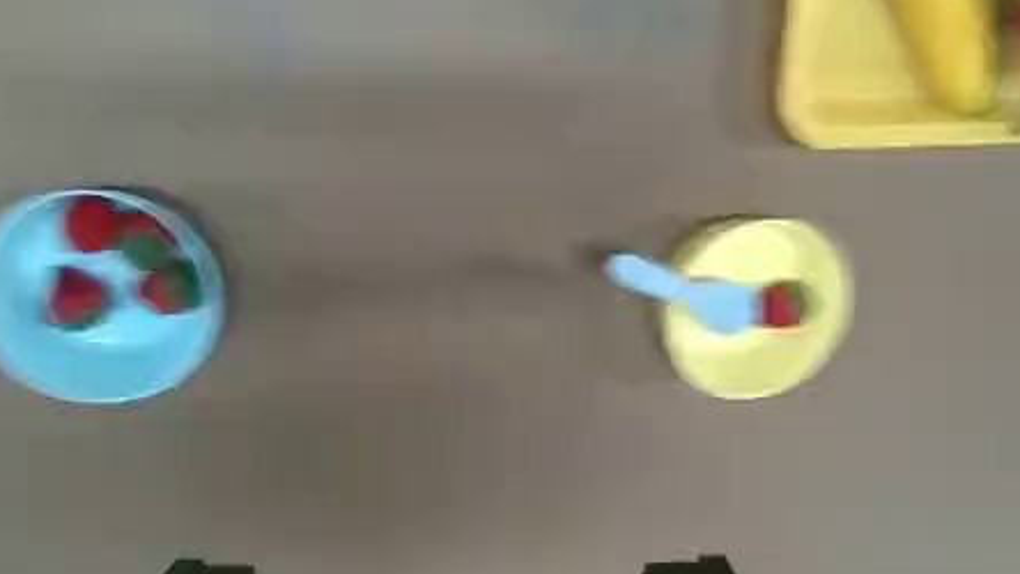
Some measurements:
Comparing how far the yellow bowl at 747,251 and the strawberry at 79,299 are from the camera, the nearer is the strawberry.
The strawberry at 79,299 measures 3.0 centimeters across.
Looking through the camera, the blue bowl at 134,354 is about 50.2 centimeters away.
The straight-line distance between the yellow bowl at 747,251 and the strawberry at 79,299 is 38.8 centimeters.
